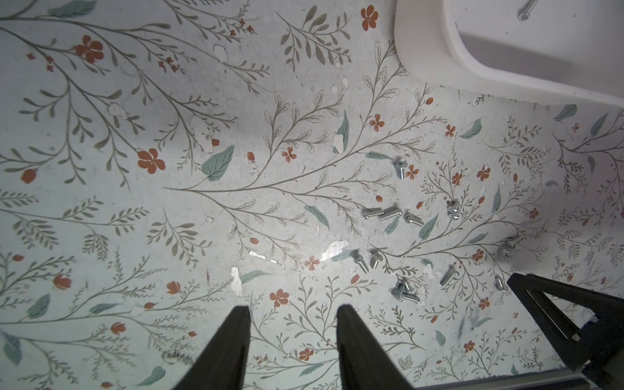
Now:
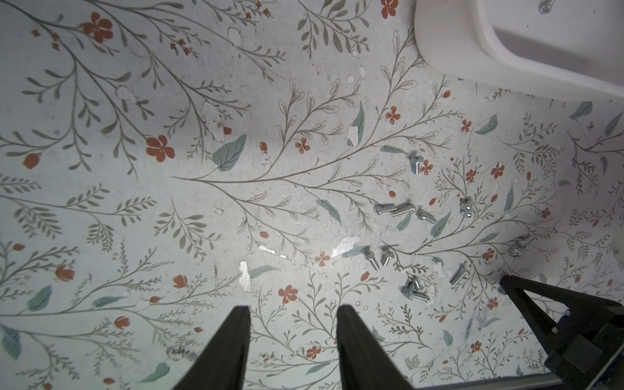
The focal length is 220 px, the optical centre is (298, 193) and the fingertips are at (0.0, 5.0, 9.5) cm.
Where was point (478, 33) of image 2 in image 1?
[450, 48]
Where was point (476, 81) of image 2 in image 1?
[457, 88]
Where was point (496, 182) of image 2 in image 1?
[483, 184]
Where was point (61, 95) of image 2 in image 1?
[56, 114]
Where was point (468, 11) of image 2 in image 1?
[438, 27]
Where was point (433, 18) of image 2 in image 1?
[409, 32]
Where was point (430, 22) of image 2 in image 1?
[407, 35]
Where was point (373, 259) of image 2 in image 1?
[362, 262]
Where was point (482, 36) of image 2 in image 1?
[453, 50]
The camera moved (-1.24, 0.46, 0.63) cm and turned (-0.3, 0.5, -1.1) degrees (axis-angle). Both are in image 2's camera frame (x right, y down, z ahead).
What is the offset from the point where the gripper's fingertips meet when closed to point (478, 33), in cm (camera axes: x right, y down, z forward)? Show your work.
In image 1: (450, 48)
Lens distortion: small
Without the rotation = (450, 48) rotated by (0.3, -0.5, 1.1) degrees = (450, 50)
Disparity in x = 450 - 478 = -28 px
Pixels from centre = 450 - 298 = 152 px
Depth = (focal length * move right - pixels from centre * move ahead) / disparity = (220 * (-1.24) - 152 * 0.63) / (-28) = (-272.8 - 95.76) / (-28) = -368.56 / (-28) = 13.2 cm
Right of the camera: about 10.9 cm
Down from the camera: about -9.0 cm
From the fingertips = (right, down, depth) - fingertips = (10.9, -9.0, 13.2) - (0.0, 5.0, 9.5) = (10.9, -14.0, 3.7) cm
If I closed now, would that point be between the fingertips? no
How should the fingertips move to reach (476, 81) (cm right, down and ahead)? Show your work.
In image 1: (457, 88)
Lens distortion: small
Without the rotation = (457, 88) rotated by (0.3, -0.5, 1.1) degrees = (456, 90)
Disparity in x = 456 - 476 = -20 px
Pixels from centre = 456 - 298 = 158 px
Depth = (focal length * move right - pixels from centre * move ahead) / disparity = (220 * (-1.24) - 158 * 0.63) / (-20) = (-272.8 - 99.54) / (-20) = -372.34 / (-20) = 18.6 cm
Right of the camera: about 15.2 cm
Down from the camera: about -8.9 cm
From the fingertips = (right, down, depth) - fingertips = (15.2, -8.9, 18.6) - (0.0, 5.0, 9.5) = (15.2, -13.9, 9.1) cm
If I closed now, would that point be between the fingertips? no
